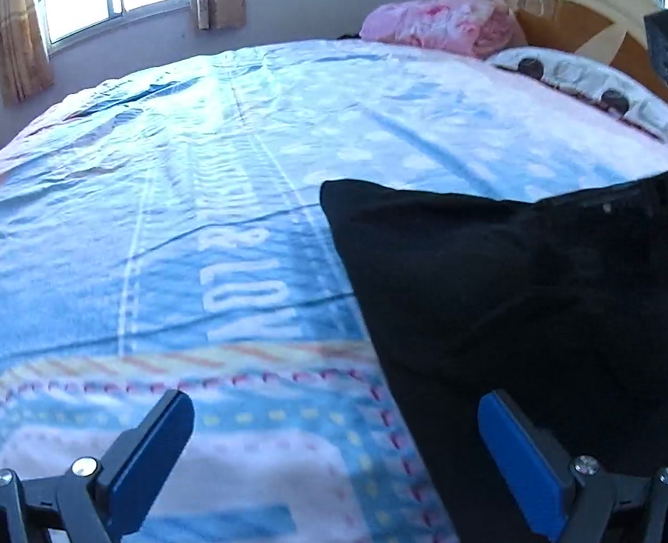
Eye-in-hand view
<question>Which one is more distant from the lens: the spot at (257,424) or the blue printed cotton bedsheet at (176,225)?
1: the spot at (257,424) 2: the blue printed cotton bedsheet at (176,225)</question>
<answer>2</answer>
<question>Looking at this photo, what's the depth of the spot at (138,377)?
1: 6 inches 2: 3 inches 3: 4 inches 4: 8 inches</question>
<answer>1</answer>
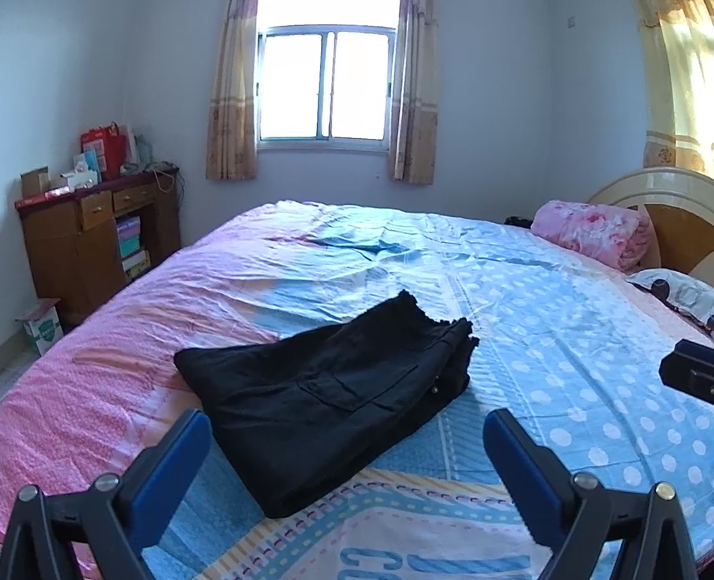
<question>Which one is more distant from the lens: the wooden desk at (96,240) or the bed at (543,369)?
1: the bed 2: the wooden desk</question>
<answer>2</answer>
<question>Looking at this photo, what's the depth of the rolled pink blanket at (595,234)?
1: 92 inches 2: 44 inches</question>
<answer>2</answer>
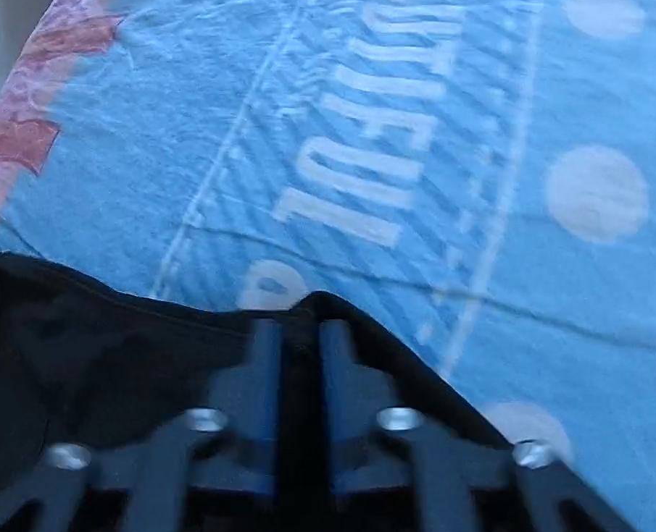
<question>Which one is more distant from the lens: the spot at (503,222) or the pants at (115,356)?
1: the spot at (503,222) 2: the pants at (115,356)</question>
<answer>2</answer>
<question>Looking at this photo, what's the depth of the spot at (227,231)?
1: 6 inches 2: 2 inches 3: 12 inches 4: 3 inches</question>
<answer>1</answer>
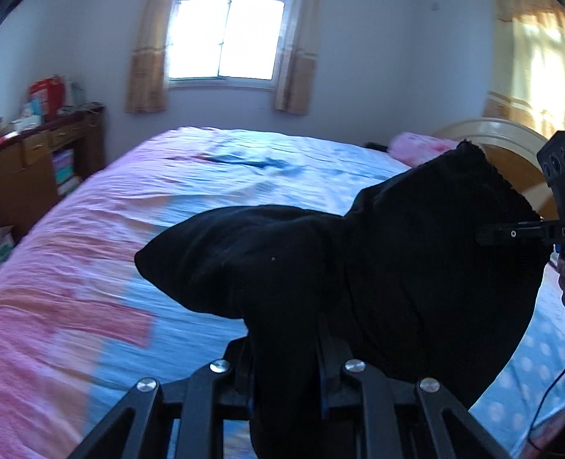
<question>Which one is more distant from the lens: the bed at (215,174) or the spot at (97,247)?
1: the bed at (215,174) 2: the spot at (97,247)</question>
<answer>1</answer>
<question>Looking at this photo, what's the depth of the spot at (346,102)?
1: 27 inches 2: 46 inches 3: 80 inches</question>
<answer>3</answer>
